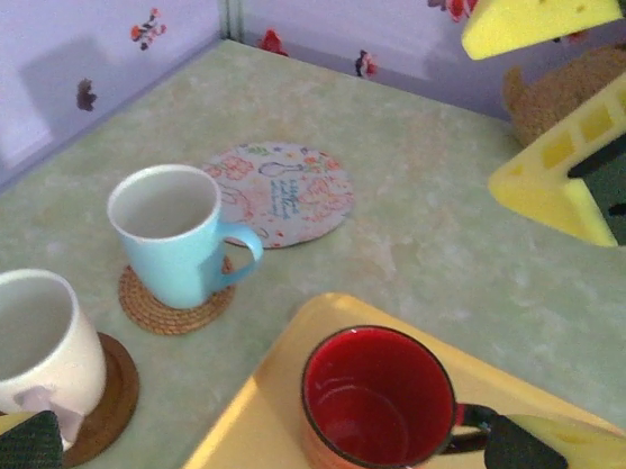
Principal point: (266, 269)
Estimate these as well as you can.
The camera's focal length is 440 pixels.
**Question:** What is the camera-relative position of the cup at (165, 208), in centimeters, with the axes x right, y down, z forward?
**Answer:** (-8.4, -5.1, 37.0)

